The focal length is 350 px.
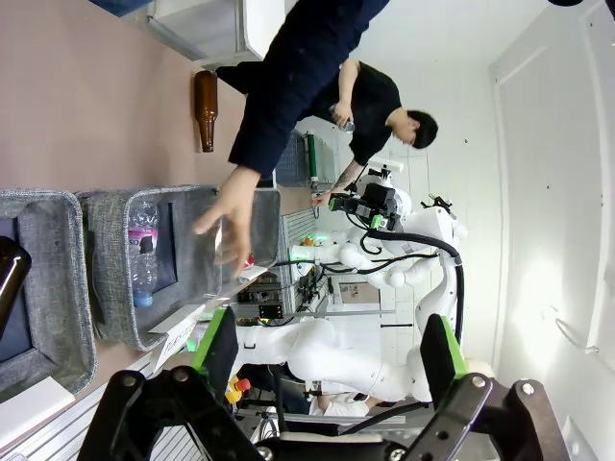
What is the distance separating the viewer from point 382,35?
2948mm

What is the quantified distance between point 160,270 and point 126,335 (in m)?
0.216

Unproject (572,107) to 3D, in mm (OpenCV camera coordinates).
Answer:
(2071, -1007, 2030)

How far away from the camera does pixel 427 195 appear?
12.803ft

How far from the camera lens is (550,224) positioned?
103.92 inches

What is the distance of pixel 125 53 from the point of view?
0.498 metres

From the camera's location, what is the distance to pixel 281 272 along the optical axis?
2088 mm

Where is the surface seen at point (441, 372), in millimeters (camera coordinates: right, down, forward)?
(47, 47, 109)

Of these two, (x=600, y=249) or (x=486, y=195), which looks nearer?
(x=600, y=249)

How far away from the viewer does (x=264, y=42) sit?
1290 mm

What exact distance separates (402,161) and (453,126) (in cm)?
75.0

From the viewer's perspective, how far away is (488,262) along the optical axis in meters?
3.820

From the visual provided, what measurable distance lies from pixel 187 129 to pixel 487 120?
151.25 inches

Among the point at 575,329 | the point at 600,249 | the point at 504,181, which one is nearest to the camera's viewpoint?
the point at 600,249

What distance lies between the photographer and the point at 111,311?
1.346 ft

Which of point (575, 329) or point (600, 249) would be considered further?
point (575, 329)

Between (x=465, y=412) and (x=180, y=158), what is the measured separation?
72.4 cm

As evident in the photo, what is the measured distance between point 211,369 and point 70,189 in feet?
1.429

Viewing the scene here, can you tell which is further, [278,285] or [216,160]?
[278,285]

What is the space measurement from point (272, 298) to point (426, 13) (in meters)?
2.704

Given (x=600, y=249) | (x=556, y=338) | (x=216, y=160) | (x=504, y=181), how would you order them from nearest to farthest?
(x=216, y=160)
(x=600, y=249)
(x=556, y=338)
(x=504, y=181)

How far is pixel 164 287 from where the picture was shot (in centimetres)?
62.3

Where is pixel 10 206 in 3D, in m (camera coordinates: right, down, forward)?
(-0.316, -0.031, 0.272)
